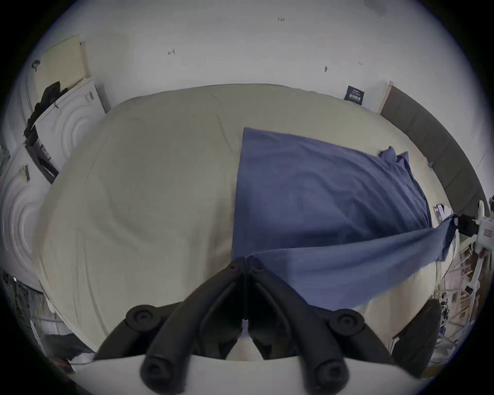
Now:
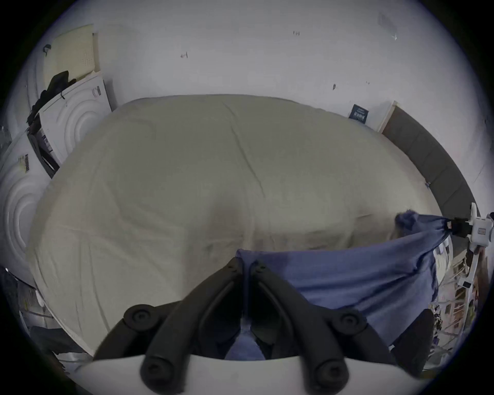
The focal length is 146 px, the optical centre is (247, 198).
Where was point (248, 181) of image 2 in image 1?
[233, 170]
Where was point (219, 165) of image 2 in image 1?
[204, 157]
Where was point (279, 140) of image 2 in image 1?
[266, 126]
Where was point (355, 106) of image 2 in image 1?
[349, 87]
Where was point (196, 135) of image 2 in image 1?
[183, 131]
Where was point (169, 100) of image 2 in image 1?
[159, 101]
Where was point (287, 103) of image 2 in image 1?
[277, 90]
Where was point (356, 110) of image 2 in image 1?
[352, 92]
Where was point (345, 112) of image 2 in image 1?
[340, 94]
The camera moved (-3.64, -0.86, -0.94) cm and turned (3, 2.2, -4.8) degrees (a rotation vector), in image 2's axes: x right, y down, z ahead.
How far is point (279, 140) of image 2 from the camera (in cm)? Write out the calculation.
Match in image 1: (266, 126)
Lens distortion: too large to triangulate
Estimated depth: about 40.0 cm
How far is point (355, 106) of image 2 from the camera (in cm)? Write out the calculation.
Match in image 1: (349, 87)
Lens distortion: too large to triangulate
Estimated depth: about 75.3 cm
